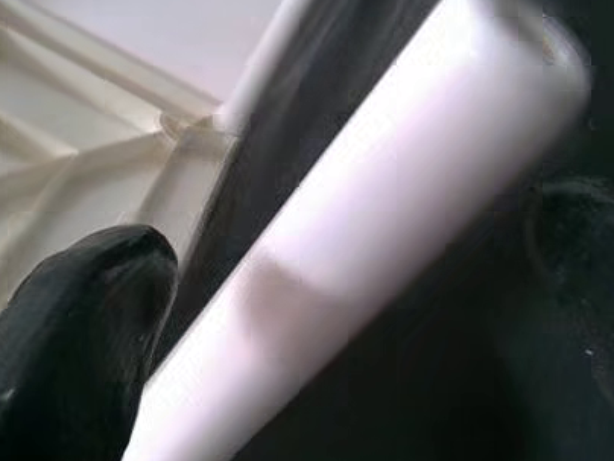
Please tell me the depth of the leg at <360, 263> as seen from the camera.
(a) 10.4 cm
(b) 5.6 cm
(a) 10.4 cm
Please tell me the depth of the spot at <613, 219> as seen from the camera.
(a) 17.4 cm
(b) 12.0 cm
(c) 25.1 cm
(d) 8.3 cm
(d) 8.3 cm
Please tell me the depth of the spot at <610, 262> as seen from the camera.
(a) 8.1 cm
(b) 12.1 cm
(a) 8.1 cm
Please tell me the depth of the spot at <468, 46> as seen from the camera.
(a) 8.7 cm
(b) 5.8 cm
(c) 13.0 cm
(a) 8.7 cm
